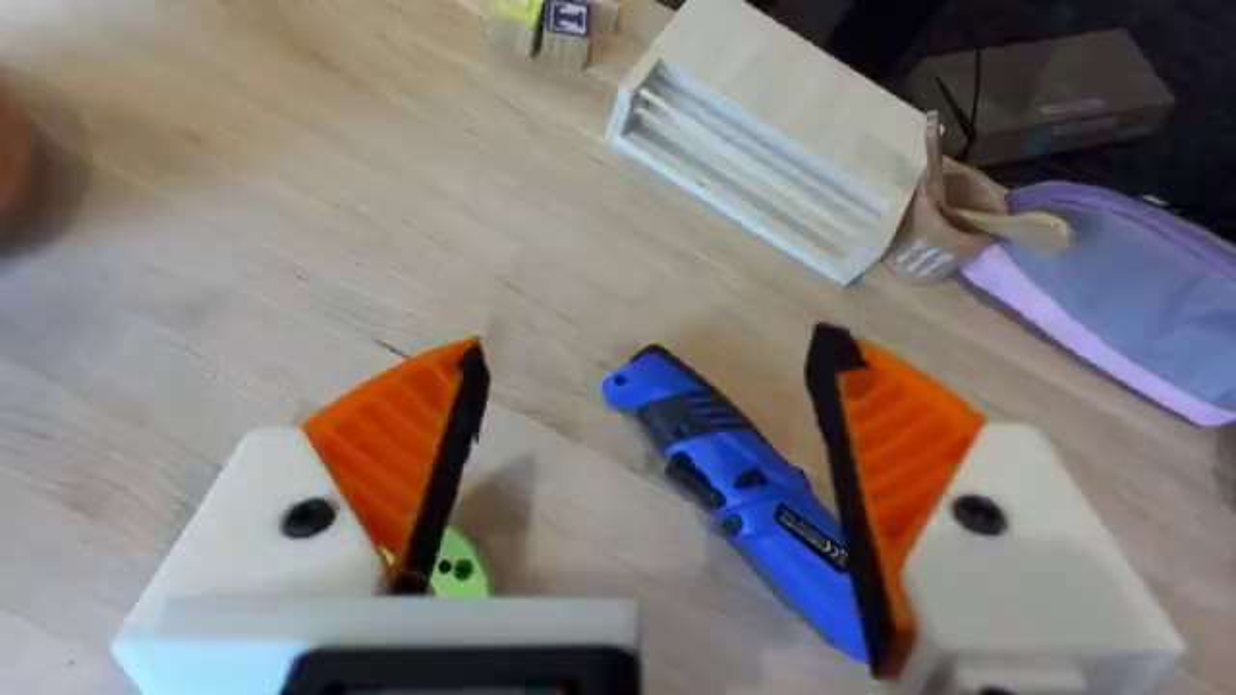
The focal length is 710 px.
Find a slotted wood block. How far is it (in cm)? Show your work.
Pixel: (773, 134)
Edges: (645, 54), (905, 214)
Size in the image = √((905 − 645)² + (214 − 54)²) = 305 px
Real size ≈ 18.4 cm
Distance = focal length × real size / size in the image = 710 × 18.4 / 305 = 42.8 cm
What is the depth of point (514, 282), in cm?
41.2
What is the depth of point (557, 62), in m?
0.471
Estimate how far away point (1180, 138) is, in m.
1.746
